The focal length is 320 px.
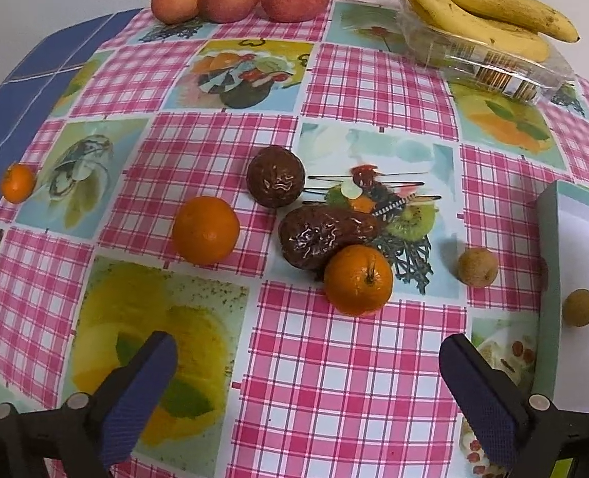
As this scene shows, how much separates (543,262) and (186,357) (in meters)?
0.232

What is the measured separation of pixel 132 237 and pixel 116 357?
7.9 centimetres

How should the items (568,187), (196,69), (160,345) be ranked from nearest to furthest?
(160,345), (568,187), (196,69)

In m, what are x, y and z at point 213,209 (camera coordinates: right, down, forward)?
(-0.043, -0.016, 0.164)

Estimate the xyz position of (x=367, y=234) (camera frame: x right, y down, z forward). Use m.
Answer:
(0.040, -0.003, 0.169)

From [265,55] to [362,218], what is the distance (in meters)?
0.197

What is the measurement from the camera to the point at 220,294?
0.175 meters

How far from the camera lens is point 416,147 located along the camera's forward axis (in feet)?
0.688

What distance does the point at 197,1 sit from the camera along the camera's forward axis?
0.286 m

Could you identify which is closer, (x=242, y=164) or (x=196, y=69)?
(x=242, y=164)

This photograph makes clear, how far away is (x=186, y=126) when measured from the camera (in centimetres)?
22.9

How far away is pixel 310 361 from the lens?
0.520 ft

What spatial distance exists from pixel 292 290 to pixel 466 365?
109 mm

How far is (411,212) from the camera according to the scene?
0.632 ft

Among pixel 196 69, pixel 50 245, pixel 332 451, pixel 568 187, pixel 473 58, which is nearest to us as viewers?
pixel 332 451

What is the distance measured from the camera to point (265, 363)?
159mm

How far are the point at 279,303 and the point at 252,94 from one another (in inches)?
6.62

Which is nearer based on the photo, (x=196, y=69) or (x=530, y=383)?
(x=530, y=383)

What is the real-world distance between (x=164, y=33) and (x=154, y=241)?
0.288 meters

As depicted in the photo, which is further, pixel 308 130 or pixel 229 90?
pixel 229 90

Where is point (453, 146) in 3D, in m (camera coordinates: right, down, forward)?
(0.119, -0.070, 0.208)

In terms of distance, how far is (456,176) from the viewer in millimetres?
200

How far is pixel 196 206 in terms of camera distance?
164 mm
